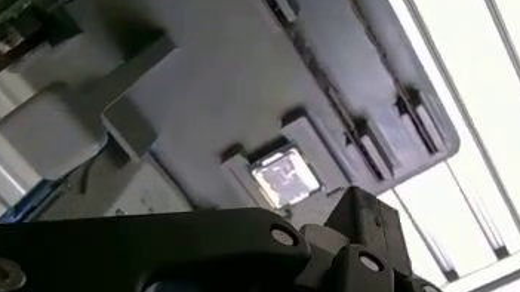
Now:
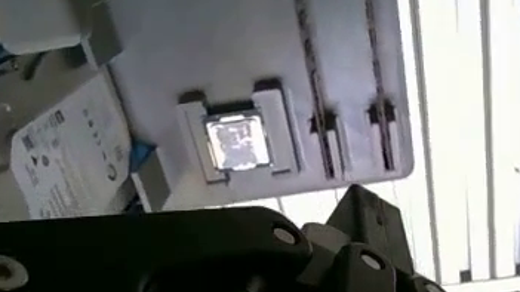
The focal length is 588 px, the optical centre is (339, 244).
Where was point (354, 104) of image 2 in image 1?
[380, 102]
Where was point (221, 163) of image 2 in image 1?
[277, 202]
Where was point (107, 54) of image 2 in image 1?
[145, 143]
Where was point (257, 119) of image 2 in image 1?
[294, 151]
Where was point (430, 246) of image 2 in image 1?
[505, 209]
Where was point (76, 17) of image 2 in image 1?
[88, 128]
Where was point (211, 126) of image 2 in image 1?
[256, 172]
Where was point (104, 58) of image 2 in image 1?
[144, 147]
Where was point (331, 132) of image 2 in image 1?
[365, 138]
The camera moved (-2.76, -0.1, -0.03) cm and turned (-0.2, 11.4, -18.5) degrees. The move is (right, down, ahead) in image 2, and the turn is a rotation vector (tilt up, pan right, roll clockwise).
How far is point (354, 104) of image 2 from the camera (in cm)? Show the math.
Same point in image 1: (380, 102)
Lens distortion: small
With the camera's turn undone = (380, 102) rotated by (0.2, -11.4, 18.5) degrees = (308, 102)
Parallax in x = 308 − 354 = -46 px
Pixels from centre = 308 − 339 = -31 px
Depth = (focal length × move right − pixels from centre × move ahead) / parallax = (588 × (-2.76) − (-31) × (-0.03)) / (-46) = (-1622.88 − 0.93) / (-46) = -1623.81 / (-46) = 35.3 cm
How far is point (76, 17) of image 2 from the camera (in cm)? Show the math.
Same point in image 1: (88, 128)
Lens distortion: small
With the camera's turn undone = (88, 128) rotated by (0.2, -11.4, 18.5) degrees = (-5, 12)
Parallax in x = -5 − 76 = -81 px
Pixels from centre = -5 − 339 = -344 px
Depth = (focal length × move right − pixels from centre × move ahead) / parallax = (588 × (-2.76) − (-344) × (-0.03)) / (-81) = (-1622.88 − 10.32) / (-81) = -1633.2 / (-81) = 20.2 cm
